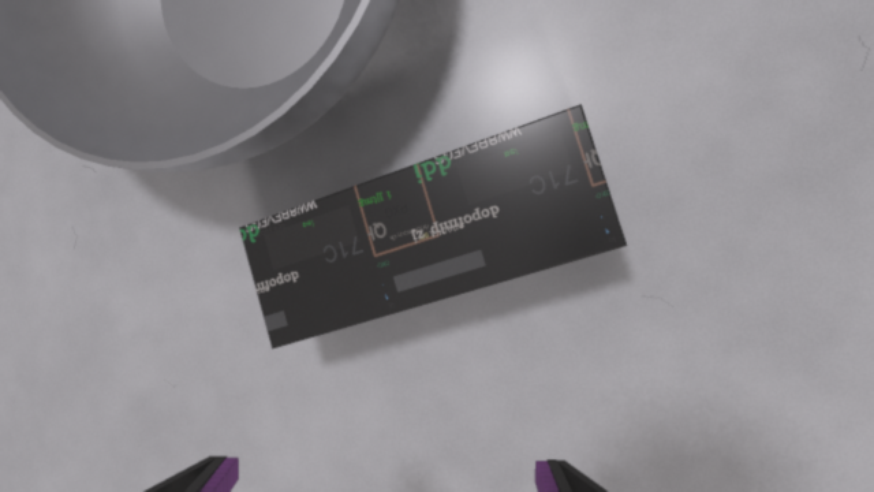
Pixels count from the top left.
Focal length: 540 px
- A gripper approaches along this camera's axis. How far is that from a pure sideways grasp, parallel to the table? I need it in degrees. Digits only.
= 75
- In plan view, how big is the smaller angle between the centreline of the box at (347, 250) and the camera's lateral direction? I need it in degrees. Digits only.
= 17
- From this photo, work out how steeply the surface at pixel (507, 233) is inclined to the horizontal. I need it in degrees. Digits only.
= 0
